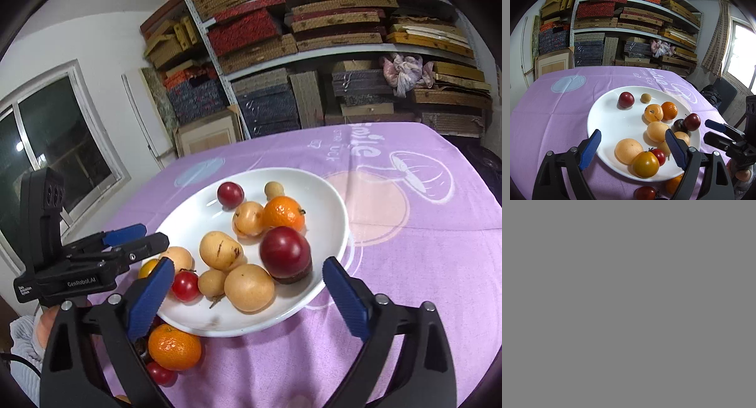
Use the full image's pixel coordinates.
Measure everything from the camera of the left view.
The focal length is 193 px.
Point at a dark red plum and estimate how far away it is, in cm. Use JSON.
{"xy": [285, 251], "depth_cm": 13.6}
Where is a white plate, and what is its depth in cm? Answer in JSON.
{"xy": [329, 201], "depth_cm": 20.5}
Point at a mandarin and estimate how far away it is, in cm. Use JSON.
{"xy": [174, 347], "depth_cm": 11.6}
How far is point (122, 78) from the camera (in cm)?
106.2
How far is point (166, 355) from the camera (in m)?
0.110
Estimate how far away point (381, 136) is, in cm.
34.8
